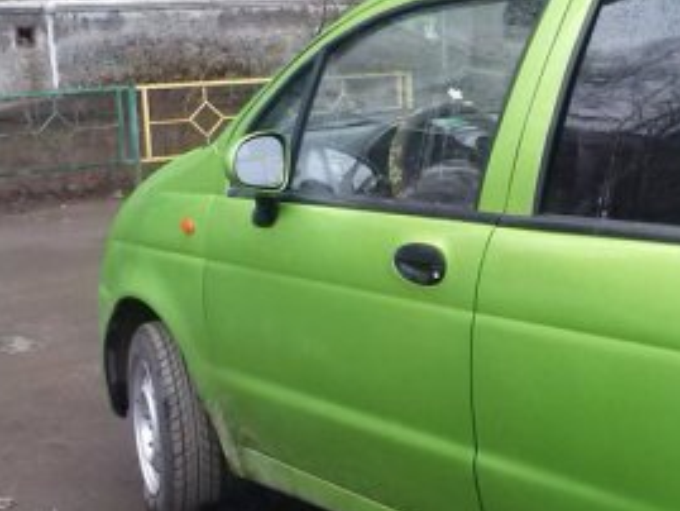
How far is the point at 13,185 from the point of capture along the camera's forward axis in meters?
12.6

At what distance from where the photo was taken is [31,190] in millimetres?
12618

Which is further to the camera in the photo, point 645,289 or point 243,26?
point 243,26

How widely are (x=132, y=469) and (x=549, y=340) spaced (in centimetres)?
273

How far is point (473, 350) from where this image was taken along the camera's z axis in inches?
122

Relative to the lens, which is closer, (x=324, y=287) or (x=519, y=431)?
(x=519, y=431)

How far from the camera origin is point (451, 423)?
10.6 feet

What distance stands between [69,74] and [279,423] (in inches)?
577

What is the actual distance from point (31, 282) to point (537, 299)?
651 cm

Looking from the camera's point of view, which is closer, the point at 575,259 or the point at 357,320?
the point at 575,259

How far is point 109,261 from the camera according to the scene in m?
4.81

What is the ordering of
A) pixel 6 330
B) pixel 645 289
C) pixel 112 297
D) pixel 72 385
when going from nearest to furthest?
pixel 645 289 → pixel 112 297 → pixel 72 385 → pixel 6 330

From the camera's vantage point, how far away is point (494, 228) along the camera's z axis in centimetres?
311

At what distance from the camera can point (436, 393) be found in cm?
324

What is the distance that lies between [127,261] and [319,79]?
1049mm

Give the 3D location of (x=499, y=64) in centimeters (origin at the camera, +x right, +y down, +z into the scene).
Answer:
(37, -45, 328)

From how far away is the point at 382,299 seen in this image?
134 inches

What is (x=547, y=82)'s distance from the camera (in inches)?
121

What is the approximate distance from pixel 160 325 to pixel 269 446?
0.70 meters

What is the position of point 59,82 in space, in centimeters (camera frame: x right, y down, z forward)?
(-341, -212, 1788)

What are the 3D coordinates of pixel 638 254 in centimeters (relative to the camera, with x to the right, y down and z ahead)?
(59, 0, 275)

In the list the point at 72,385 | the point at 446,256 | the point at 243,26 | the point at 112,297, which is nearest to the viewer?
the point at 446,256

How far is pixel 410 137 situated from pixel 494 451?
89 centimetres
